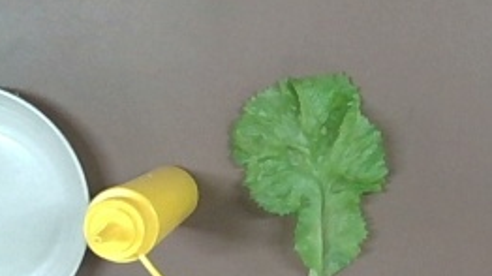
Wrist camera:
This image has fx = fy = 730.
> Is the green lettuce leaf too wide to grasp if the fingers open to 2 inches?
Yes.
> Which way across the photo must the green lettuce leaf be dragged so that it reaches the yellow squeeze bottle? Answer right or left.
left
> in the photo, does the yellow squeeze bottle have to go down or up to get to the green lettuce leaf?
up
